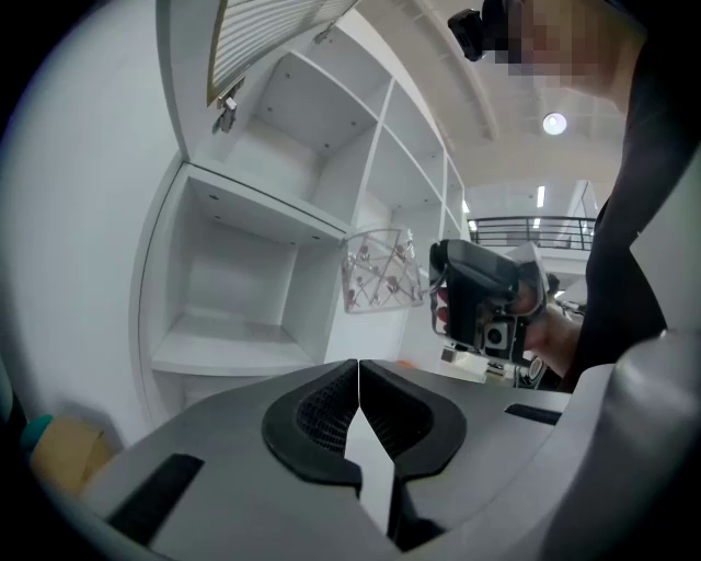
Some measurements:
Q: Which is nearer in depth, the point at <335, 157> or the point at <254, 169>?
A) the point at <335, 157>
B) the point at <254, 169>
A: B
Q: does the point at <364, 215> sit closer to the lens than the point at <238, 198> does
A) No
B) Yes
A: A
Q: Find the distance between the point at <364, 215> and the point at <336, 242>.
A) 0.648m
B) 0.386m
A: B
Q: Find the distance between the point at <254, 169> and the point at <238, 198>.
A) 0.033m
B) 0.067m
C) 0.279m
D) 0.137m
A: C
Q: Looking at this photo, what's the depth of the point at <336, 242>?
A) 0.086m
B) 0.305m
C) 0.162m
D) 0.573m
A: B
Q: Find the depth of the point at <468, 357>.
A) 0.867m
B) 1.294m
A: B
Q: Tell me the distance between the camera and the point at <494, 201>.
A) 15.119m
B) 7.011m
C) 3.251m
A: C
